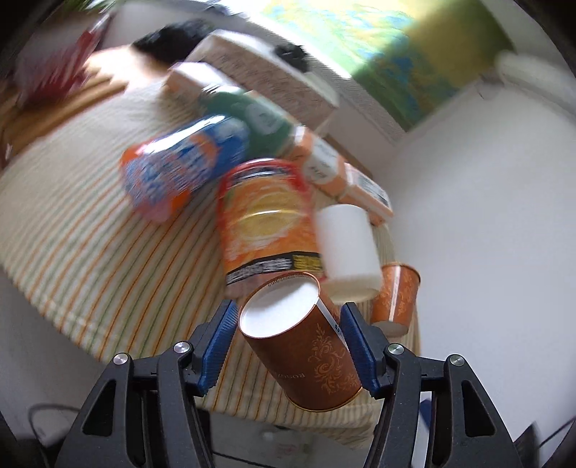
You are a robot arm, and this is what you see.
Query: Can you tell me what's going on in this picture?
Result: A black two-fingered gripper is at a brown cup with a white end, above a striped surface with several other colourful cups on it.
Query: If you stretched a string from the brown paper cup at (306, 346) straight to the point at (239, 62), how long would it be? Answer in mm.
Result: 1091 millimeters
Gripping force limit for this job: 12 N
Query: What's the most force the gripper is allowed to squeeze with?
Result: 12 N
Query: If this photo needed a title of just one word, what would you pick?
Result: Cups
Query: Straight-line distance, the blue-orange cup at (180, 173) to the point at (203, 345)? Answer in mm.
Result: 119 millimeters
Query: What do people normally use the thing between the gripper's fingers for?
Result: Holding drinks
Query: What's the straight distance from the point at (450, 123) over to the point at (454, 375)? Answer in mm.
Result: 1819 millimeters
